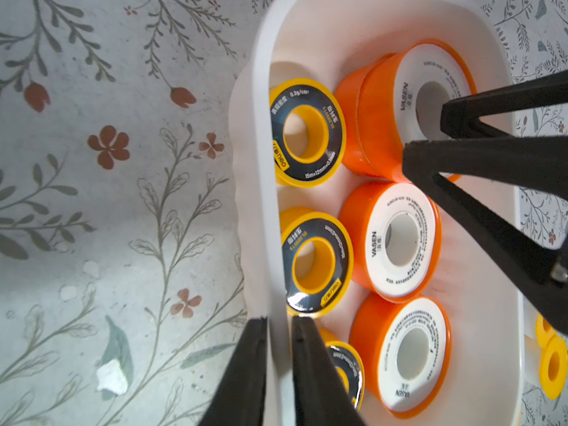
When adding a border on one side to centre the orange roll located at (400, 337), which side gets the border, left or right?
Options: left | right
right

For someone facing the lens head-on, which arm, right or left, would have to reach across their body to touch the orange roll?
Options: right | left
right

